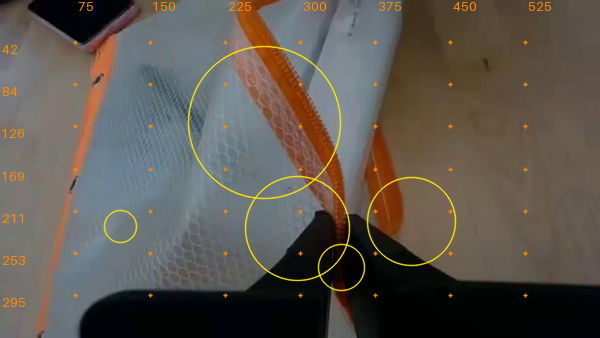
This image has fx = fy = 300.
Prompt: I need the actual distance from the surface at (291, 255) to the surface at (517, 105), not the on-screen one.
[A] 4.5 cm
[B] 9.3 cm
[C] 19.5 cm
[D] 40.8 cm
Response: C

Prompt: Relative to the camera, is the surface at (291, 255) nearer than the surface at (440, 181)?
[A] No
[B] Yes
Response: B

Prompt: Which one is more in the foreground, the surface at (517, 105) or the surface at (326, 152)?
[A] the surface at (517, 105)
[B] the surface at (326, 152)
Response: B

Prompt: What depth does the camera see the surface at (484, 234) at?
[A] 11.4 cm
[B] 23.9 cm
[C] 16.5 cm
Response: C

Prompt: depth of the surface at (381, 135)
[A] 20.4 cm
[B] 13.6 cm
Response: A

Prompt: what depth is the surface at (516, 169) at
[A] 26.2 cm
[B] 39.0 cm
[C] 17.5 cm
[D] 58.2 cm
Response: C

